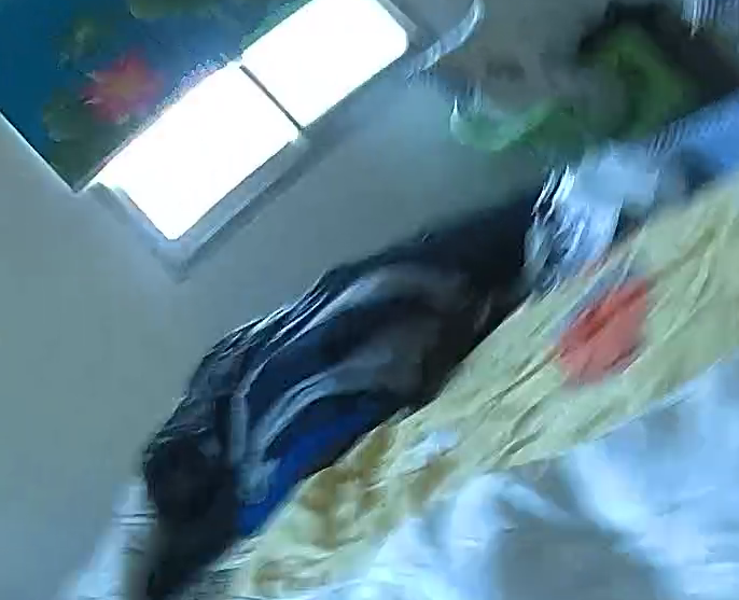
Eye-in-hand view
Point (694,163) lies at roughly 77 cm from the camera.
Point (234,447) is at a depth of 88 cm.
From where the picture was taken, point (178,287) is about 220 cm away.
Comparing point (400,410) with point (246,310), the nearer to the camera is point (400,410).
